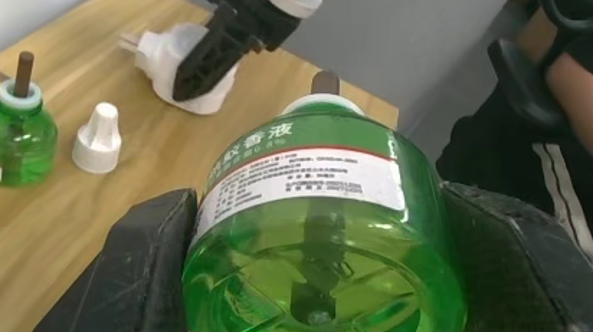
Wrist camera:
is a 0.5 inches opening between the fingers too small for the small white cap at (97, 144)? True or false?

True.

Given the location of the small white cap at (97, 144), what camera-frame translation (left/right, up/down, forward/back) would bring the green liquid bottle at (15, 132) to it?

Right: 1.3 inches; down: 0.2 inches; forward: 1.6 inches.

